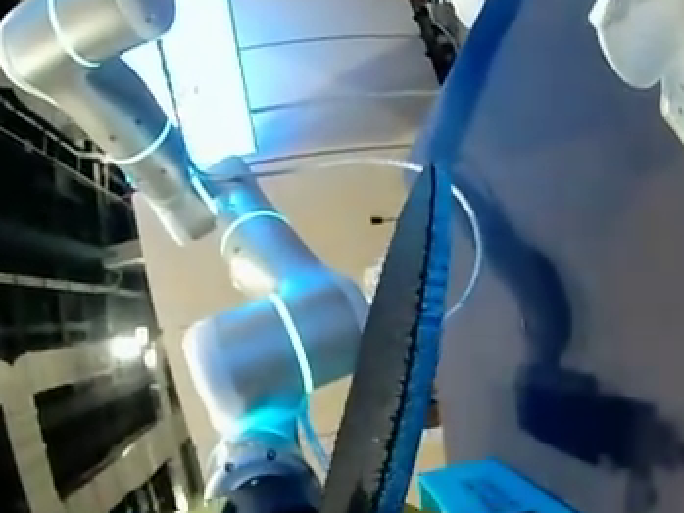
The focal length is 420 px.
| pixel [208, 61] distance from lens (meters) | 1.69 |
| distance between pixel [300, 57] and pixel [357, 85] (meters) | 0.37 |
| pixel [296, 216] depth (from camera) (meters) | 2.13 |
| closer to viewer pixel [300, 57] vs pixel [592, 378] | pixel [592, 378] |
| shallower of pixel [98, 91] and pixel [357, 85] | pixel [98, 91] |
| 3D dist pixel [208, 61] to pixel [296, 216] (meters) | 0.91 |
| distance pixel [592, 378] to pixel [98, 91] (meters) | 0.59 |
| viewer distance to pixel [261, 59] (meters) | 2.23 |
